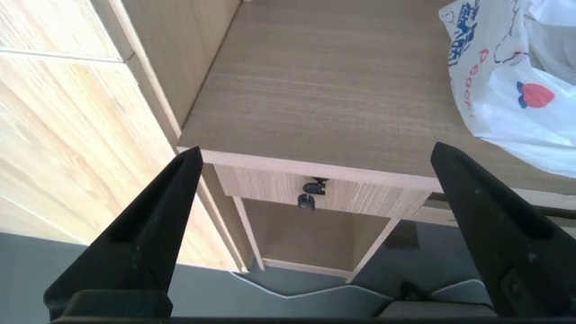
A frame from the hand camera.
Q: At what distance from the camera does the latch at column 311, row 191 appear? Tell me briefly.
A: About 35.3 cm from the camera.
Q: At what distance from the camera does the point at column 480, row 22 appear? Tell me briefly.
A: About 30.9 cm from the camera.
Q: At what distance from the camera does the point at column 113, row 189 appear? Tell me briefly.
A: About 48.2 cm from the camera.
